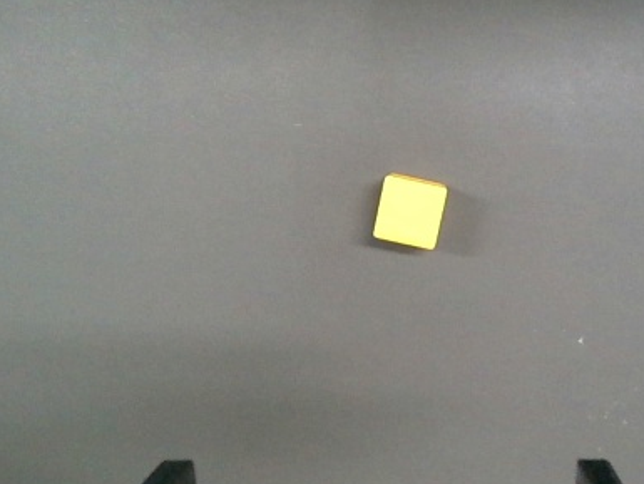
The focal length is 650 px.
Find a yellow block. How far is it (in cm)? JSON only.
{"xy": [414, 201], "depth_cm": 51.1}
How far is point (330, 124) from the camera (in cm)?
55.3
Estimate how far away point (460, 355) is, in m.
0.58
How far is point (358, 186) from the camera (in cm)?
56.0
